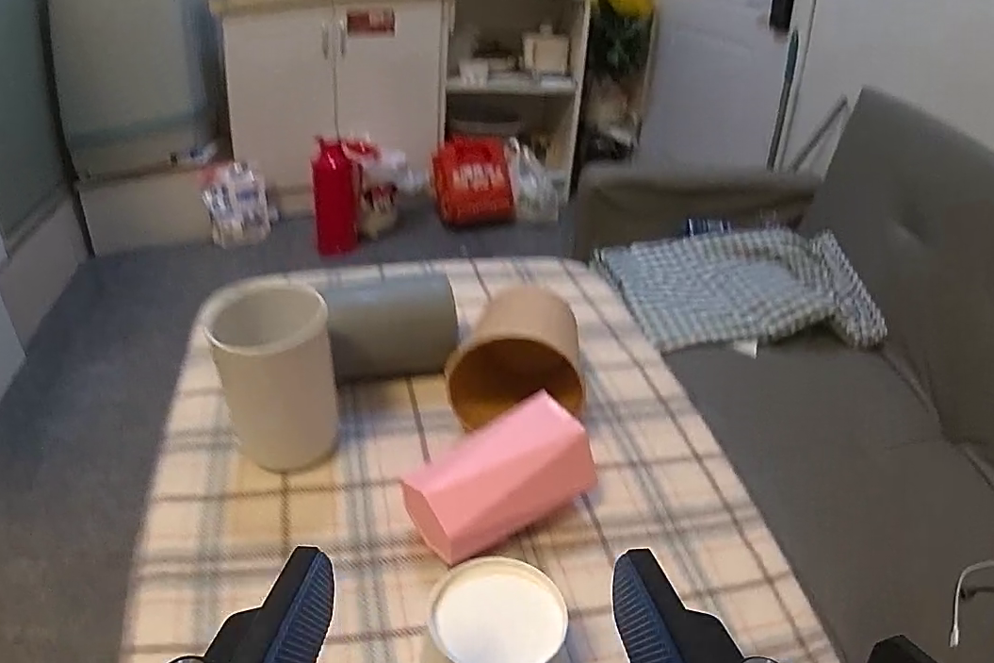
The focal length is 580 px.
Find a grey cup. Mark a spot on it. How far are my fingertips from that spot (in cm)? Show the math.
Where the fingertips would meet: pixel (469, 562), depth ~ 13.1 cm
Grey cup: pixel (390, 333), depth ~ 40.4 cm
Ahead = object depth - fingertip depth = 40.4 - 13.1 = 27.3 cm
Right of the fingertips ~ -5.6 cm
Down from the fingertips ~ -9.0 cm
Distance = sqrt(ahead**2 + right**2 + down**2) = sqrt(27.3**2 + (-5.6)**2 + (-9.0)**2) = 29.3 cm
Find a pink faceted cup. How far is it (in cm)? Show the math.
Position in the image: (503, 488)
Edges: (472, 432), (528, 526)
Size in pixels = sqrt((528 - 472)**2 + (526 - 432)**2) = 109 px
Real size ~ 6.1 cm
Distance from the camera = focal length * real size / size in pixels = 580 * 6.1 / 109 = 32.5 cm
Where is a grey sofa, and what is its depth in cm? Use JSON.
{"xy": [965, 427], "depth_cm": 69.5}
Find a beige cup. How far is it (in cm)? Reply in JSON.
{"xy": [277, 375], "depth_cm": 30.9}
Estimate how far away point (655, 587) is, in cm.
9.5
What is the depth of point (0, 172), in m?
1.110
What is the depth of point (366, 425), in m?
0.402
